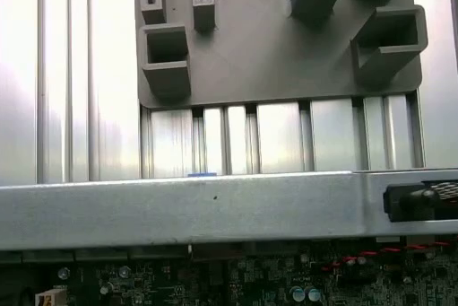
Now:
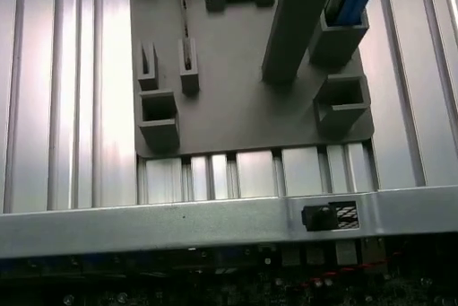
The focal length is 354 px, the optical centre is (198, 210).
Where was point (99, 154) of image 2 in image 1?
[96, 103]
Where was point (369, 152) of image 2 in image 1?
[413, 107]
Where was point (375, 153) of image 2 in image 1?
[420, 108]
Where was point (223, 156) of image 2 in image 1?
[241, 108]
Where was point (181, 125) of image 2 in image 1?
[192, 69]
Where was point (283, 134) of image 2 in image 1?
[313, 82]
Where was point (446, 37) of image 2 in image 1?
out of view
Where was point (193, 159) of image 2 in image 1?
[206, 111]
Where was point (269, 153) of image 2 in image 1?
[295, 105]
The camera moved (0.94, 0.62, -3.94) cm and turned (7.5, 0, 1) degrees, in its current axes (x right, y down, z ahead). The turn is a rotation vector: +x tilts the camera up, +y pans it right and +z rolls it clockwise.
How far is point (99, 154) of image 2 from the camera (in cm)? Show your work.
Match in image 1: (96, 103)
Lens distortion: small
Corrected for the turn = (96, 103) rotated by (-7.5, 0, -1) degrees = (98, 154)
Disparity in x = 98 - 99 = -1 px, too small to triangulate
Estimated depth ≈ 31.8 cm
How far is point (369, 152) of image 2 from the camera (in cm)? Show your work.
Match in image 1: (413, 107)
Lens distortion: small
Corrected for the turn = (413, 107) rotated by (-7.5, 0, -1) degrees = (405, 152)
Disparity in x = 405 - 369 = 36 px
Pixels from centre = 405 - 198 = 207 px
Depth = (focal length * move right - pixels from centre * move ahead) / disparity = (354 * 0.94 - 207 * (-3.94)) / 36 = (332.76 - (-815.58)) / 36 = 1148.34 / 36 = 31.9 cm
